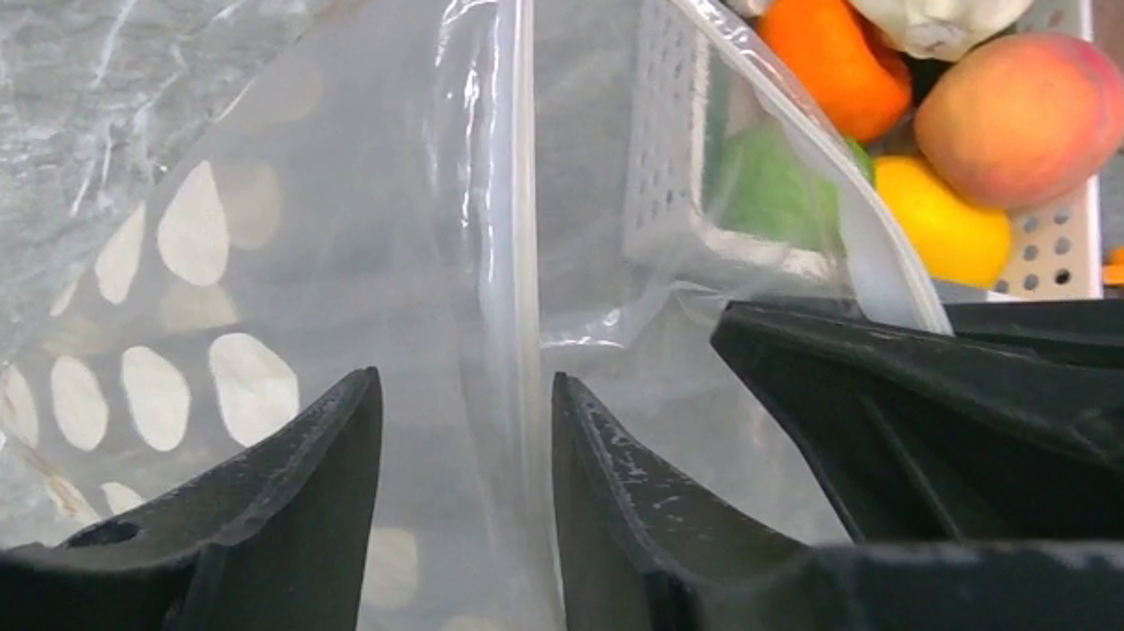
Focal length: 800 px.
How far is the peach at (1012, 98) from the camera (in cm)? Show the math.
Real size ≈ 7.0 cm
Edge pixels: (979, 49), (1072, 187)
Apparent size = √((1072 - 979)² + (187 - 49)²) = 166 px
Distance from the camera = focal length × real size / apparent size = 800 × 7.0 / 166 = 33.7 cm
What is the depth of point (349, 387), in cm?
13.1
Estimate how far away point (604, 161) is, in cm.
39.0
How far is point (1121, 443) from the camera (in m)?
0.099
